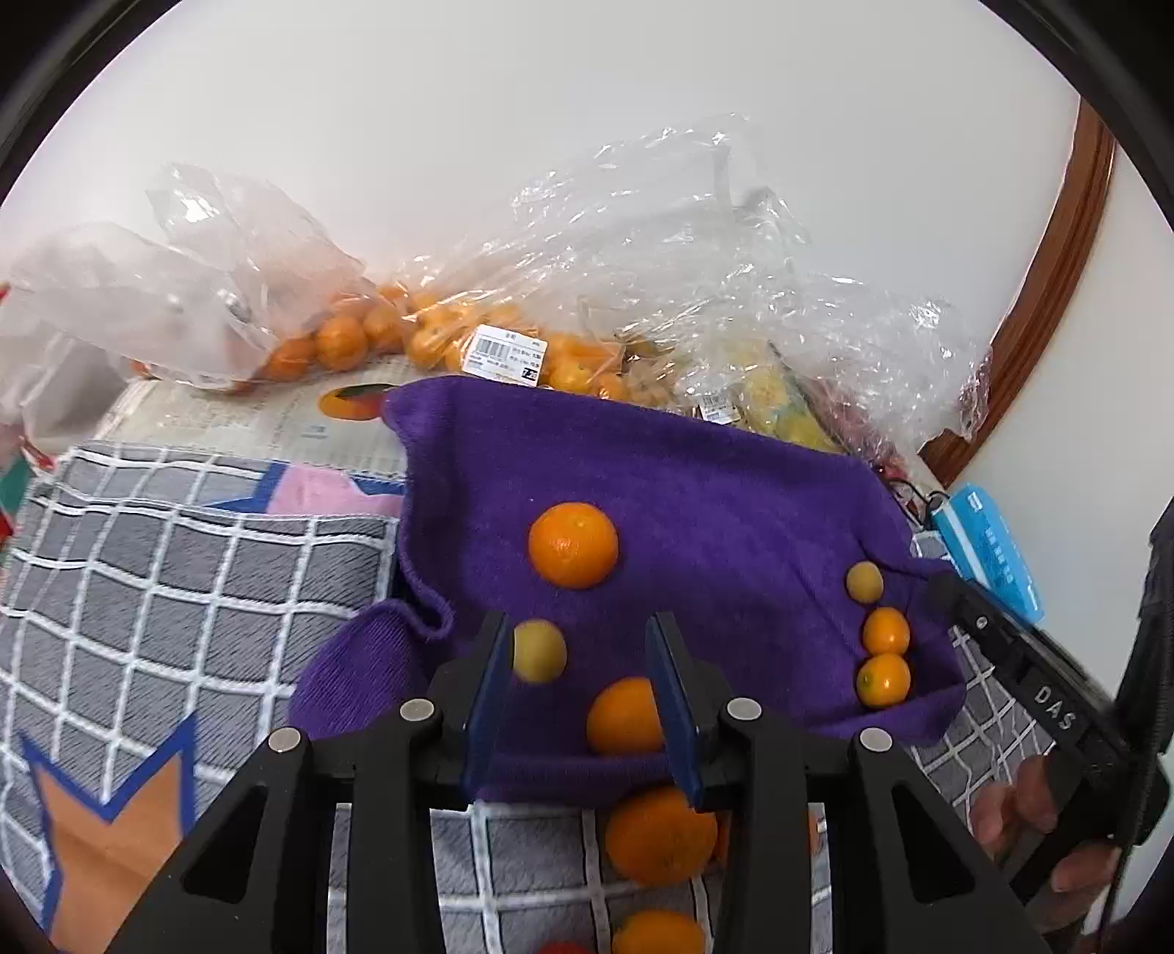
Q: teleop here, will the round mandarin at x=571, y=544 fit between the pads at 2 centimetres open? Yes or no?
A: No.
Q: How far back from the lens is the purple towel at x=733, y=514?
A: About 28.3 centimetres.
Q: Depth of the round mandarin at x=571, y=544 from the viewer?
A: About 19.7 centimetres.
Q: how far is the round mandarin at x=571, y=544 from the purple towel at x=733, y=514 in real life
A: About 13.5 centimetres.
